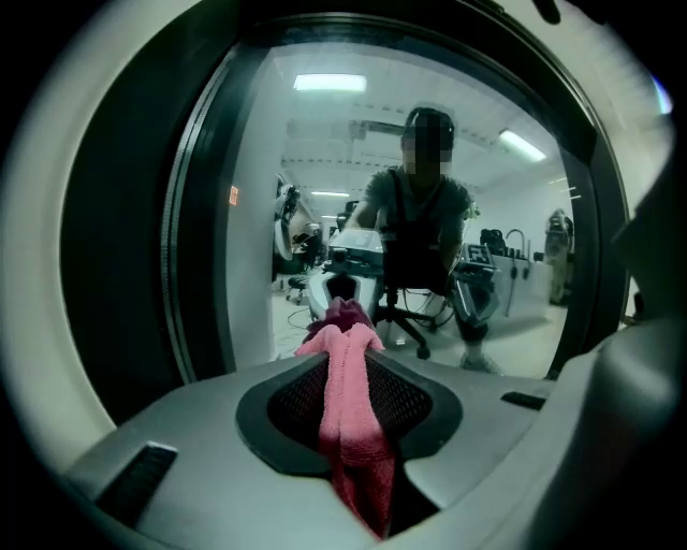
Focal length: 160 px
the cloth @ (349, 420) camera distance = 3 inches.
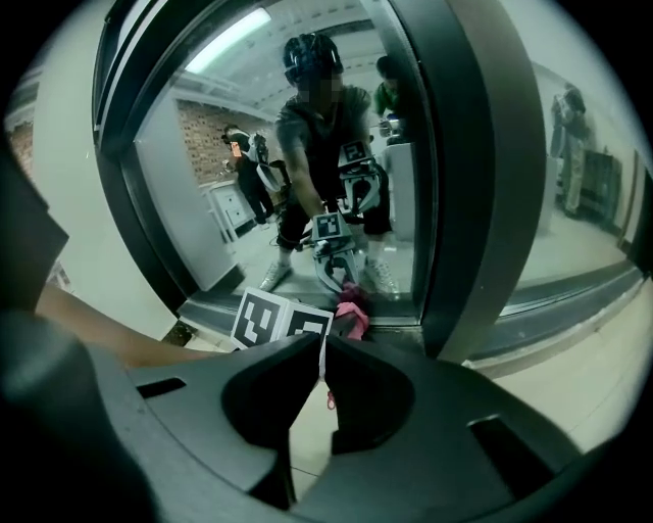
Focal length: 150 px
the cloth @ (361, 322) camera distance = 11 inches.
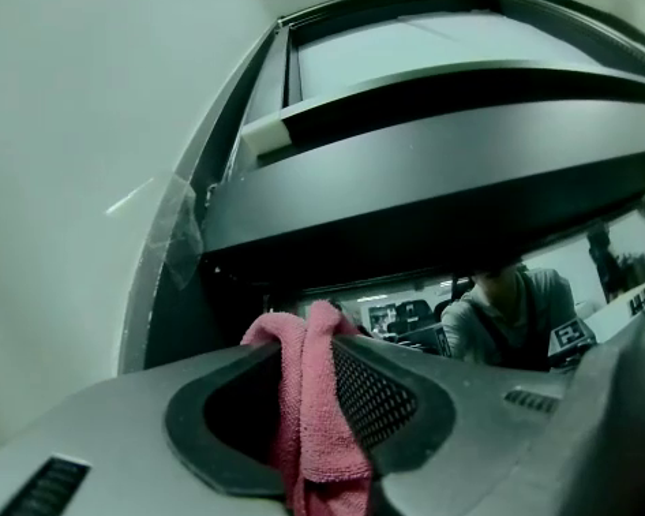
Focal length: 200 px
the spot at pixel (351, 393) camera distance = 3 inches.
